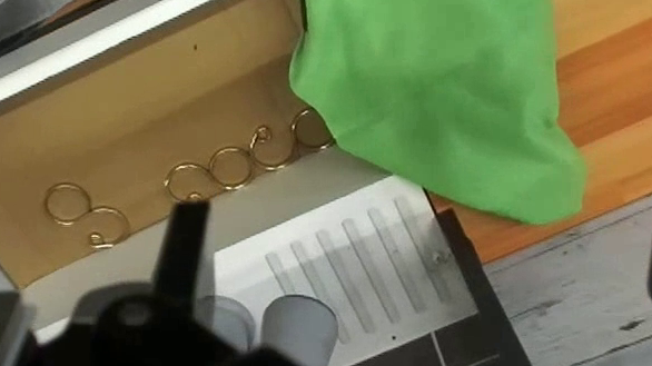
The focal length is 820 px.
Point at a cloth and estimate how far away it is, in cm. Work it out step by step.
Position in the image: (426, 38)
Endpoints: (291, 63), (556, 51)
Size in the image = √((556 − 291)² + (63 − 51)²) = 265 px
Physical size ≈ 16.6 cm
Depth = focal length × physical size ÷ size in the image = 820 × 16.6 ÷ 265 = 51.4 cm
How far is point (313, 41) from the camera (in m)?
0.515
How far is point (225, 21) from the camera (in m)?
0.575
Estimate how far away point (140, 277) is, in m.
0.587
